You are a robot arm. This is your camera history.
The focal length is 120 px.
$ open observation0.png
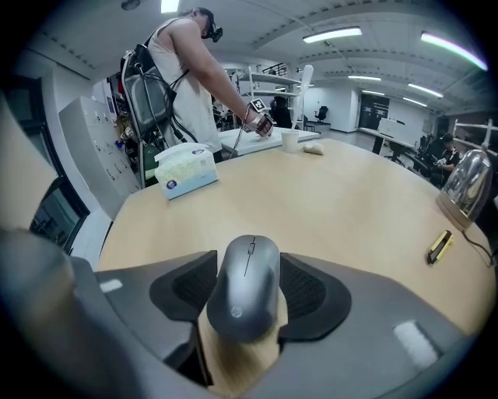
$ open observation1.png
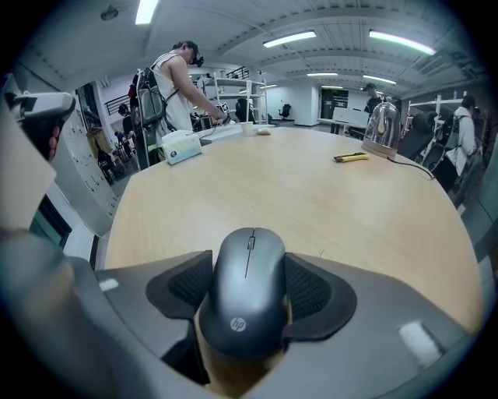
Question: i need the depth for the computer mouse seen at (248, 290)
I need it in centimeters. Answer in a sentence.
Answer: It's roughly 7.0 cm from the lens.

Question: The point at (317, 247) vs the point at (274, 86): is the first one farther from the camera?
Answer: no

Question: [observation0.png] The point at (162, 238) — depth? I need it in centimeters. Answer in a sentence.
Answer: The point at (162, 238) sits about 16.5 cm away.

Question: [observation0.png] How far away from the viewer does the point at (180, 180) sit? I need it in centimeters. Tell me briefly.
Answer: Approximately 24.1 cm.

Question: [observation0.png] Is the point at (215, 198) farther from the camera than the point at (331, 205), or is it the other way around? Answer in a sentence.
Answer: The point at (215, 198) is further away.

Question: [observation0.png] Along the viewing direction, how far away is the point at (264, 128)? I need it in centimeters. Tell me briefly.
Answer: Close to 49.3 cm.

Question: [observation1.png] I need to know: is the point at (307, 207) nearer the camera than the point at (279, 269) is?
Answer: no

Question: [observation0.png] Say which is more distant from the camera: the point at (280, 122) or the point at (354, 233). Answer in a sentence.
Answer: The point at (280, 122) is farther.

